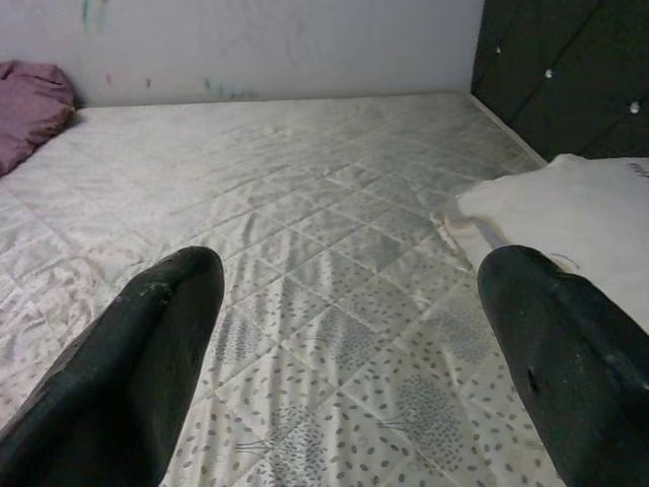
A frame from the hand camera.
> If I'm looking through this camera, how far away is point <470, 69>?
1240 millimetres
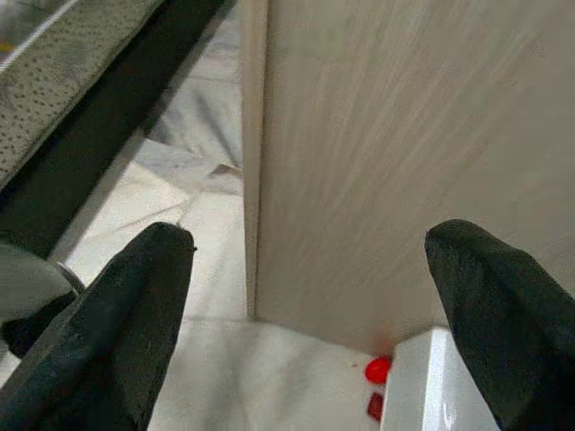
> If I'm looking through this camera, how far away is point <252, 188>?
306 millimetres
